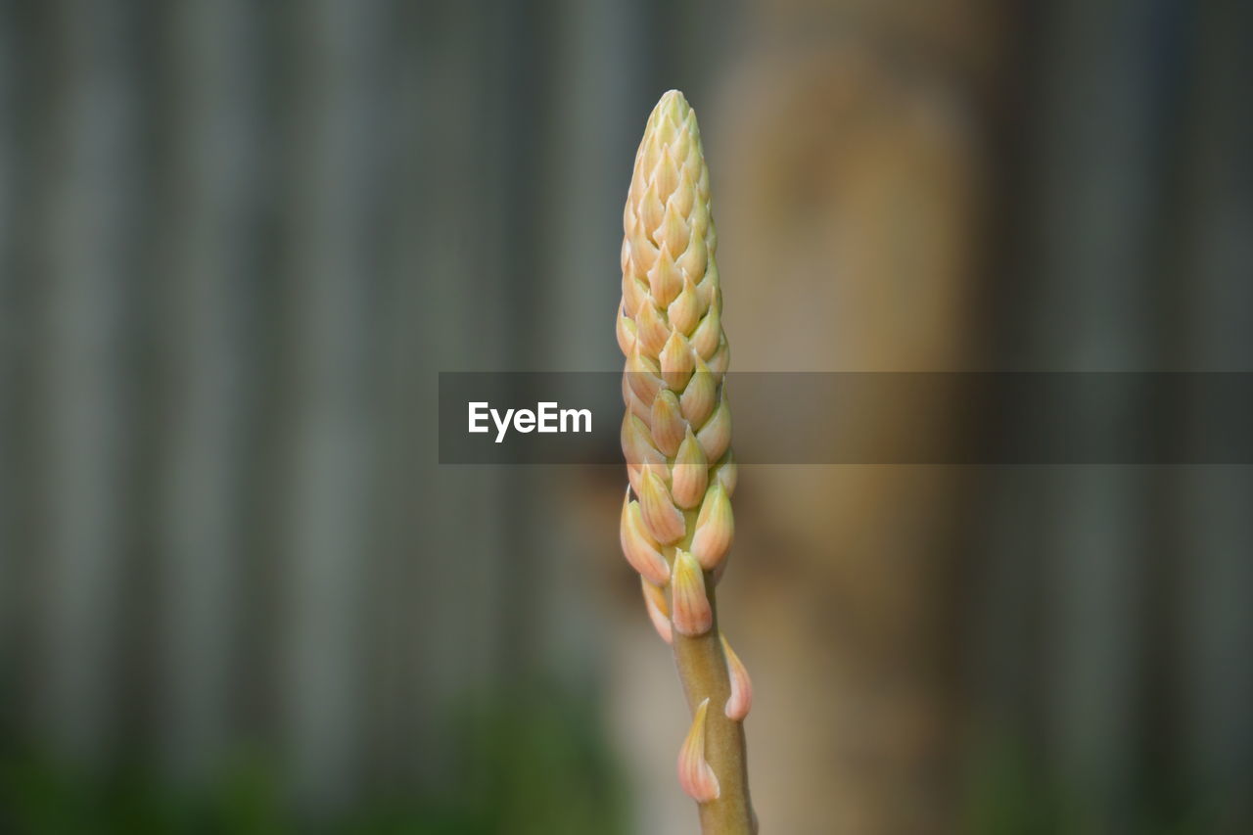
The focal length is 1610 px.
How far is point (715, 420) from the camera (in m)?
0.292
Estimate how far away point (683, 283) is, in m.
0.296
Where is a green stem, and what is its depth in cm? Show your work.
Pixel: (719, 727)
Opposite edges: (688, 512), (733, 833)
Size in the image = √((733 − 688)² + (833 − 512)²) = 324 px
Physical size ≈ 5.7 cm
Depth = focal length × physical size / size in the image = 1610 × 5.7 / 324 = 28.3 cm
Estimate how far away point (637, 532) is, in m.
0.290
